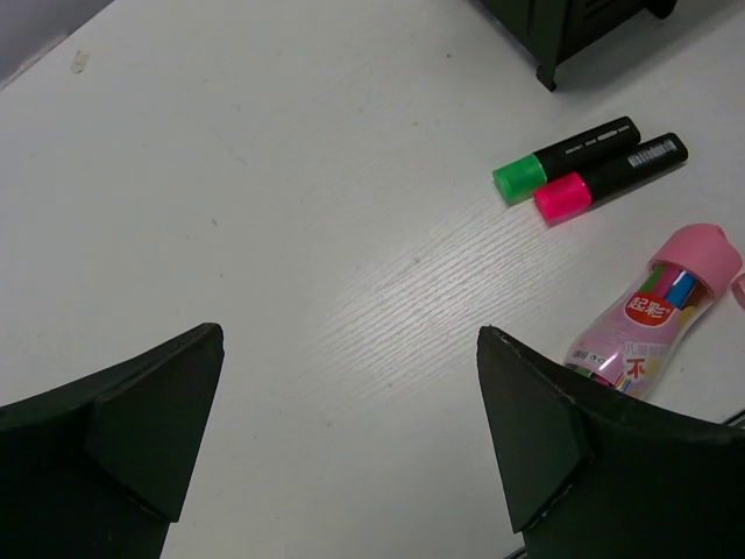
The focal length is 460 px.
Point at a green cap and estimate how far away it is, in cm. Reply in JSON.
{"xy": [524, 175], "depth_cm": 33.7}
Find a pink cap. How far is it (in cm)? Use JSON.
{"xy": [700, 249], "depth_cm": 27.1}
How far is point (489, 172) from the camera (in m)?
0.36
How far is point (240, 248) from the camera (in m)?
0.41
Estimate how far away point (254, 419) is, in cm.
36.2
